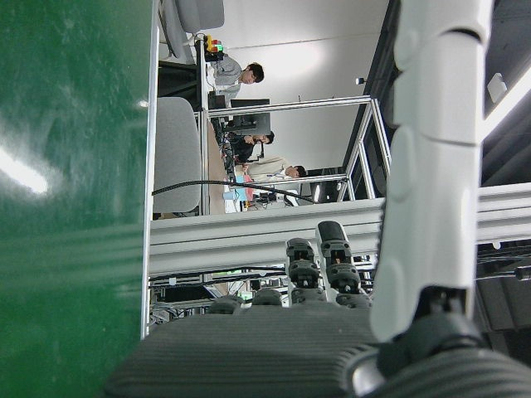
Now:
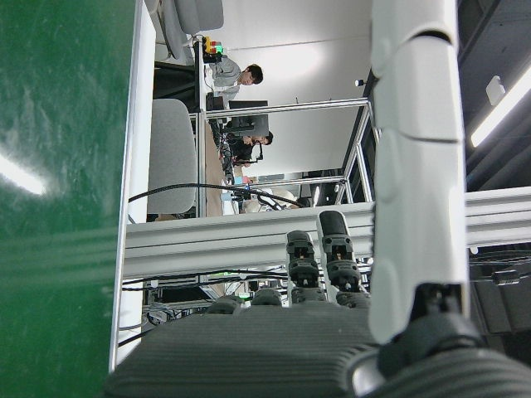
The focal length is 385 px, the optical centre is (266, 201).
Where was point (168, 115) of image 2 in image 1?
[173, 114]
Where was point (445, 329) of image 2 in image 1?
on the gripper
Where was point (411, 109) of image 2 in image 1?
moved
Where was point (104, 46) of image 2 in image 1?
[129, 38]
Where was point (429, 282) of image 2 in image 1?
on the gripper
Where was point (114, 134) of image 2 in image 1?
[139, 128]
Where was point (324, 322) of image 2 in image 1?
on the gripper
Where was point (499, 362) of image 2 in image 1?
on the gripper
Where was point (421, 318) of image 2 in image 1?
on the gripper
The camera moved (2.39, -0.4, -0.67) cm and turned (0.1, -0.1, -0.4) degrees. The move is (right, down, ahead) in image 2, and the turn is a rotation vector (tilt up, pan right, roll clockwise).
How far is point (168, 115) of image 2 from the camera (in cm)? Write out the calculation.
Match in image 1: (173, 114)
Lens distortion: small
With the camera's turn undone = (173, 114) rotated by (-0.1, 0.1, 0.4) degrees = (174, 114)
Parallax in x = 174 - 168 = 6 px, too small to triangulate
Estimated depth ~ 146.0 cm
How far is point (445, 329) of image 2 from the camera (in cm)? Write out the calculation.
Match in image 1: it moves with the camera, so can't triangulate
Estimated depth ~ 6.4 cm
